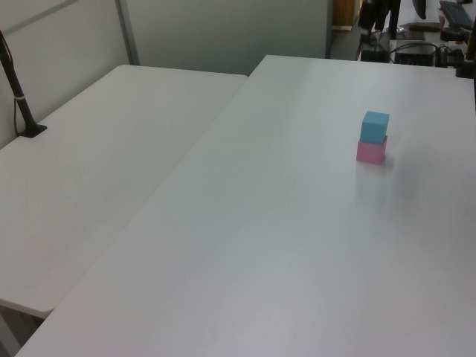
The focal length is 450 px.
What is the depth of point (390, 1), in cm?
109.6
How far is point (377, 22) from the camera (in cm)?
112.5
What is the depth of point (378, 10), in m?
1.032
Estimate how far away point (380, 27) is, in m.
1.128
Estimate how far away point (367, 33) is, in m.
1.051
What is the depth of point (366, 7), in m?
1.007
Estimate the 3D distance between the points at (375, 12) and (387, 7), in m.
0.053
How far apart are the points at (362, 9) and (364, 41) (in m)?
0.080
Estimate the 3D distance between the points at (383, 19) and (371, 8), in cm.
12.9
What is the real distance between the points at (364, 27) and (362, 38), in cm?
3.8
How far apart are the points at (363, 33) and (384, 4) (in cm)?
7.6
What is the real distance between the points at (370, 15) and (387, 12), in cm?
11.8
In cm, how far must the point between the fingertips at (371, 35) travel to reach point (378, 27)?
4.4
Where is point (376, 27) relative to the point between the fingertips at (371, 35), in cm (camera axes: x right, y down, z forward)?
2.1, -2.9, 2.6
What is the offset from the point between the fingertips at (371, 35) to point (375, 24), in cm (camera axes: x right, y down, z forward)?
1.8, -3.3, 2.4
